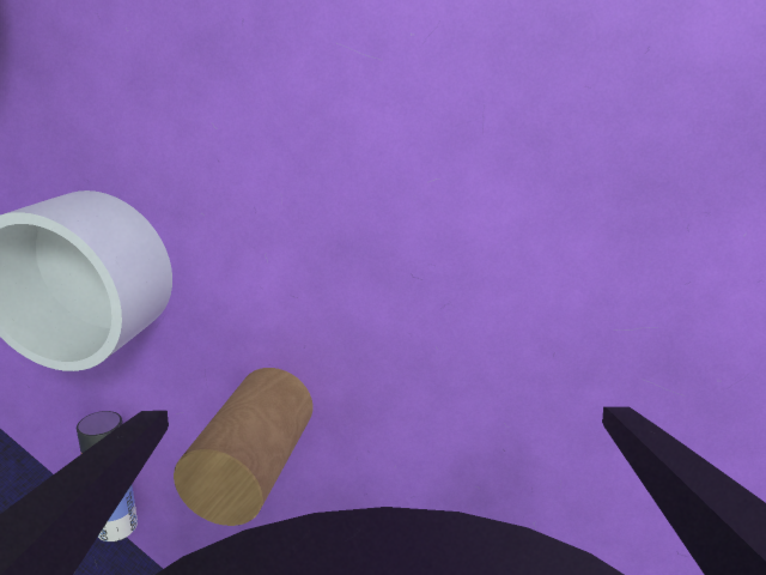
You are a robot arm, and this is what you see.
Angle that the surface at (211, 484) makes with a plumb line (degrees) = 90 deg
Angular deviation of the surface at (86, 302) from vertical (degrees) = 90 deg
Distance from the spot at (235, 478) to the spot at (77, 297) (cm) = 12 cm
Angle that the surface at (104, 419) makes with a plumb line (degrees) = 0 deg
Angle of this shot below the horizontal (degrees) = 64 deg
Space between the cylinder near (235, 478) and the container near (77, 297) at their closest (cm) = 5 cm
